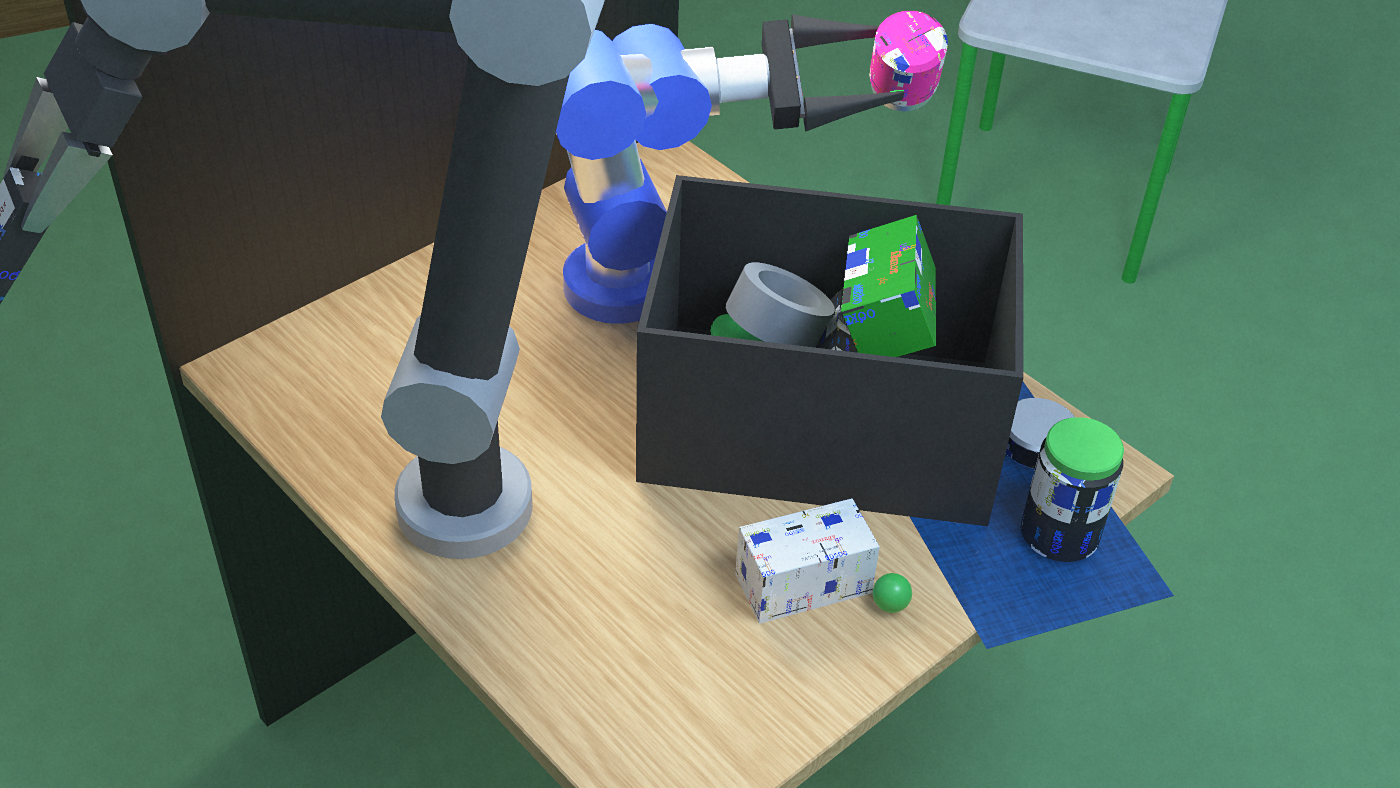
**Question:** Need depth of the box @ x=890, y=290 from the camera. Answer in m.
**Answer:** 1.62

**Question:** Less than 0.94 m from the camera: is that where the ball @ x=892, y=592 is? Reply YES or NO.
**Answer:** NO.

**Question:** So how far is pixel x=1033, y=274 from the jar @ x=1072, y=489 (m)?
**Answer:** 1.59

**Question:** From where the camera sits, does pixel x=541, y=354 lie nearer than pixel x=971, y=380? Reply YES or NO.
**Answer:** NO.

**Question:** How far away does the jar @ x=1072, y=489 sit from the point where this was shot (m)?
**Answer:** 1.62

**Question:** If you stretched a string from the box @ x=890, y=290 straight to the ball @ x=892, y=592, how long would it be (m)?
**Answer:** 0.30

